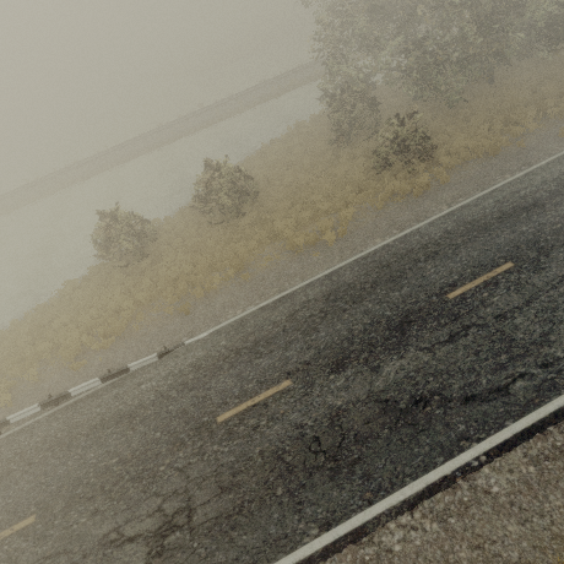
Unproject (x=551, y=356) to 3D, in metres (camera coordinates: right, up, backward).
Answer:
(6.14, -1.68, -9.87)

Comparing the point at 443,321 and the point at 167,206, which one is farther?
the point at 167,206

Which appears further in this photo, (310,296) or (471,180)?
(471,180)

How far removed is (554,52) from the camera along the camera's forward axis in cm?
2007

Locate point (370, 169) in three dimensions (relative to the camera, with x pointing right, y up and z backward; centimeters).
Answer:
(425, 553, -1952)

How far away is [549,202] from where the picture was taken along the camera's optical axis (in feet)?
45.9

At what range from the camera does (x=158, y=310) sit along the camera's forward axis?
51.1 feet

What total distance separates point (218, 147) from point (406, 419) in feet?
88.5

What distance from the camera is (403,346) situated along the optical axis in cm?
1098

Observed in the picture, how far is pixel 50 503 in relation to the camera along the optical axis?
9864mm

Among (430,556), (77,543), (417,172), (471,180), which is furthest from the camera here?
(417,172)

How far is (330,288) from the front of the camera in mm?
13598

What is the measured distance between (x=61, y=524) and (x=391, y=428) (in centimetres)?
829

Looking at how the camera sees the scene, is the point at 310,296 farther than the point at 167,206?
No

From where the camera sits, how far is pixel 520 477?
8.33 m

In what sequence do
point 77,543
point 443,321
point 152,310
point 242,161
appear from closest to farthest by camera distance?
point 77,543 → point 443,321 → point 152,310 → point 242,161

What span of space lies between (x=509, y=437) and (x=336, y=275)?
6.91 meters

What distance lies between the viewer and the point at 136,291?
17162mm

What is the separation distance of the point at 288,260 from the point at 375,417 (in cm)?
766

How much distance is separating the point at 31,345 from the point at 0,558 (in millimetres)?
9106
